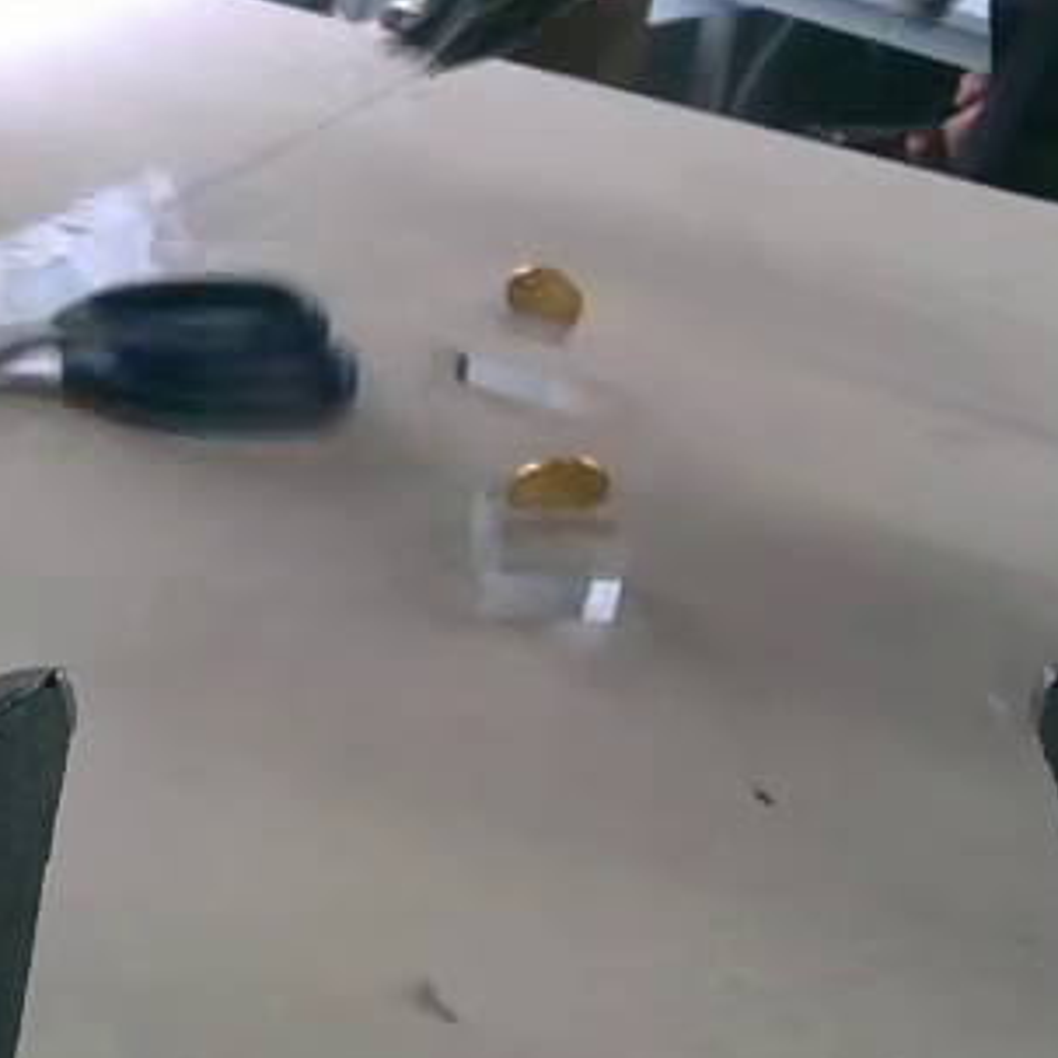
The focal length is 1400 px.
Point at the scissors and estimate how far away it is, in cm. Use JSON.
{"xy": [186, 354], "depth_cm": 35.4}
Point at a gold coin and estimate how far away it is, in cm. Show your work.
Position in the image: (556, 483)
Edges: (508, 485), (609, 485)
Span in the image = 609 - 508 = 101 px
Actual span ≈ 2.2 cm
Depth = focal length × actual span / span in the image = 1400 × 2.2 / 101 = 30.5 cm
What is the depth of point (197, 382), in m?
0.35
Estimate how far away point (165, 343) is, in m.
0.35
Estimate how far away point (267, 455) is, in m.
0.34
